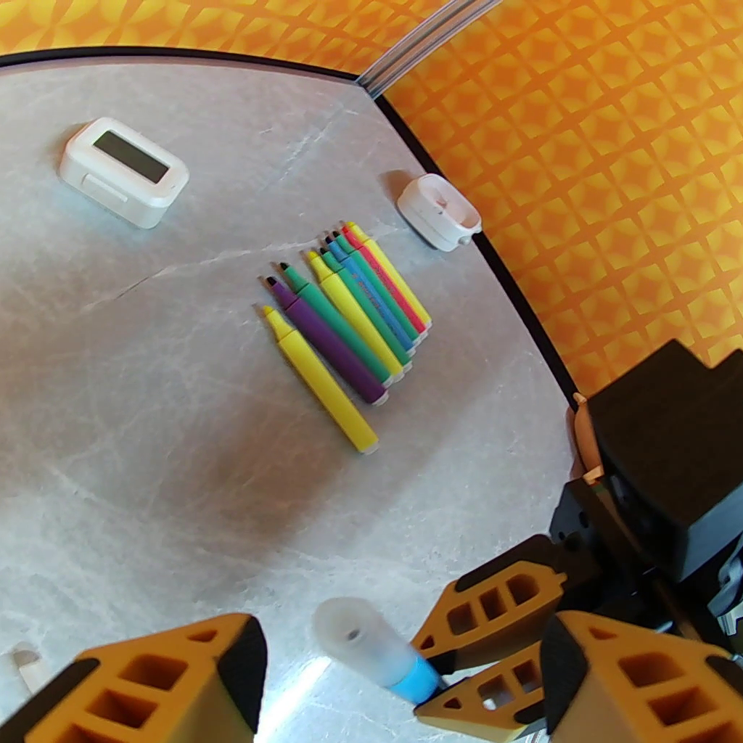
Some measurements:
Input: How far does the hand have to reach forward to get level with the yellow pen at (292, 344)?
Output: 239mm
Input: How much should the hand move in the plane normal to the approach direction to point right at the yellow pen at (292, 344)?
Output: left: 50mm; down: 35mm
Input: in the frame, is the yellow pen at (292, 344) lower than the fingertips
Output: no
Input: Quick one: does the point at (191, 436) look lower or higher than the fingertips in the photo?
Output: higher
